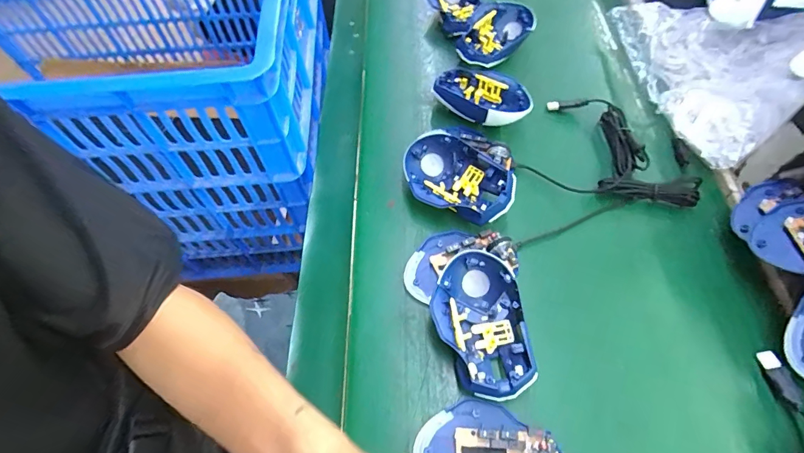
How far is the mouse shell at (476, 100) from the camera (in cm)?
50.4
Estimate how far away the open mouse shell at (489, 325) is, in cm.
35.6
